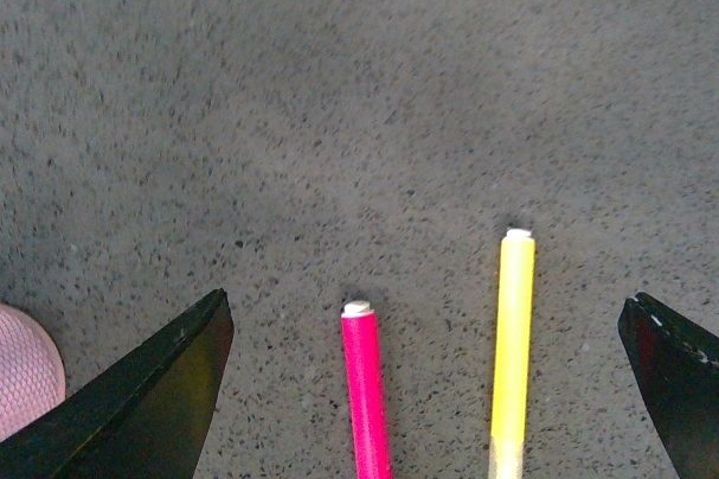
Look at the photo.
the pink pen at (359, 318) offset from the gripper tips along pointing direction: 0.074 m
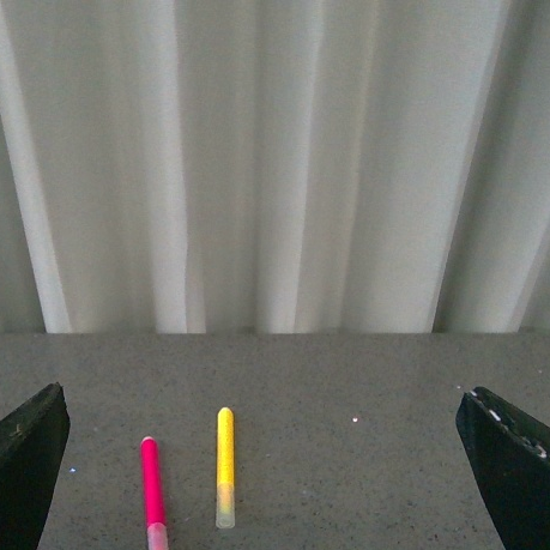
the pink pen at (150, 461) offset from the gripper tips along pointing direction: 0.223 m
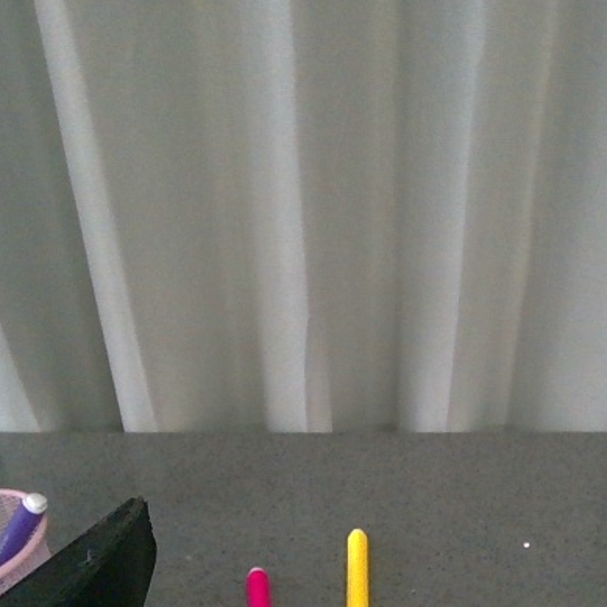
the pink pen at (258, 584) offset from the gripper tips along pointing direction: 0.238 m
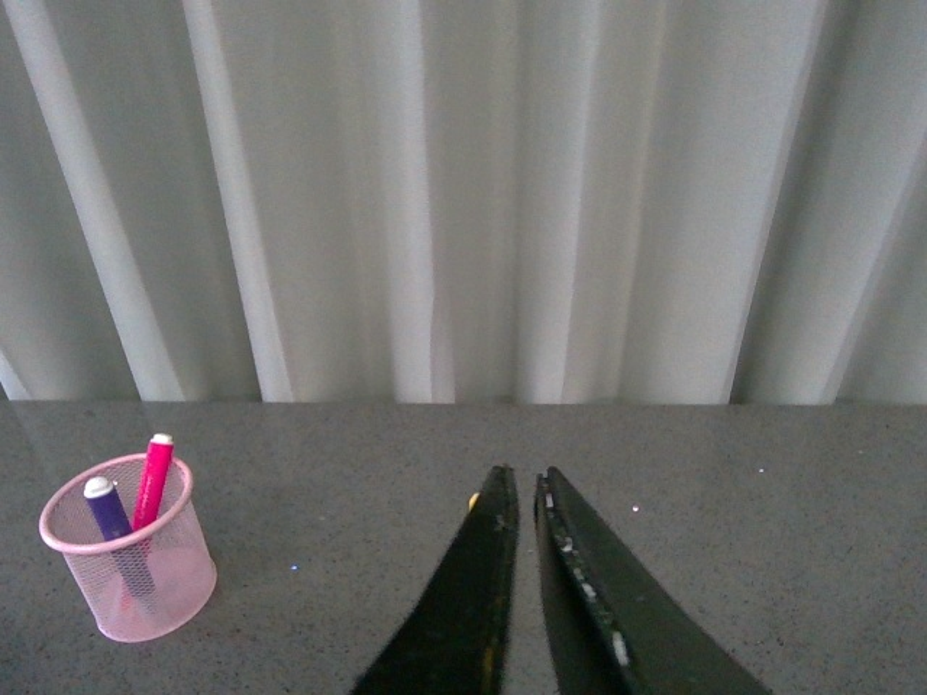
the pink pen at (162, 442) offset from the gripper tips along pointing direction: 0.231 m
